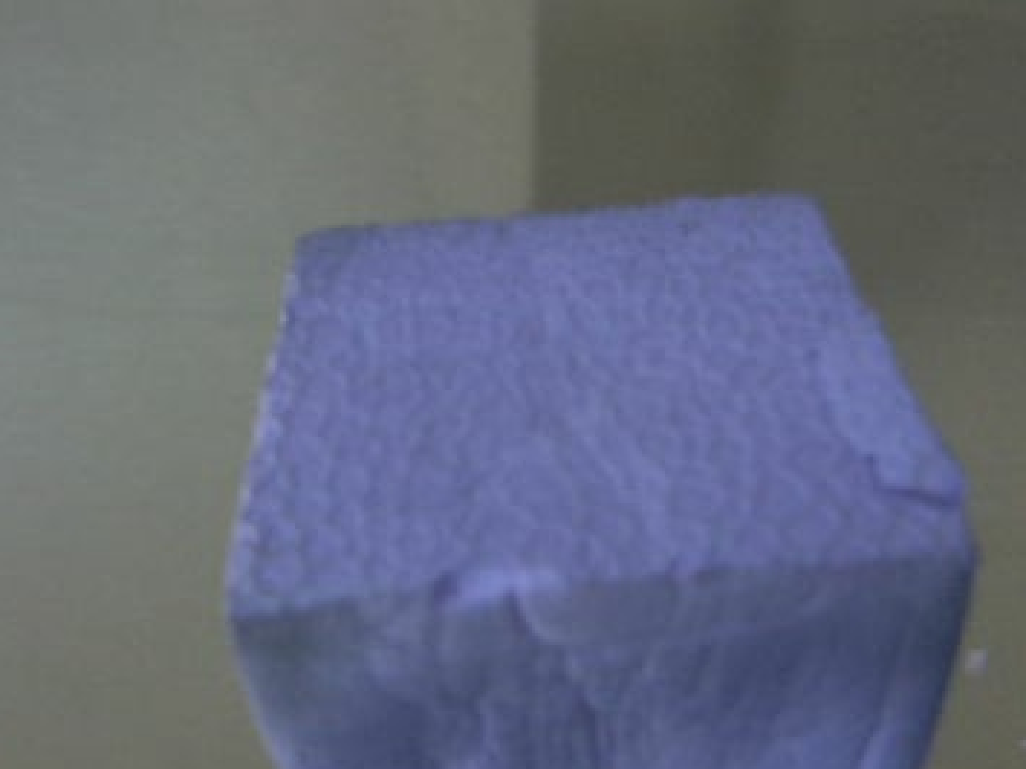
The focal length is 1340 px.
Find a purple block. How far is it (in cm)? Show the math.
Pixel: (605, 556)
Edge pixels: (229, 582), (969, 582)
Span in pixels = 969 − 229 = 740 px
Actual span ≈ 6.0 cm
Distance from the camera = focal length × actual span / span in pixels = 1340 × 6.0 / 740 = 10.9 cm
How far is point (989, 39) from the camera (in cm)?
19.5
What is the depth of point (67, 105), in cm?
20.6
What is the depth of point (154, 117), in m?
0.206
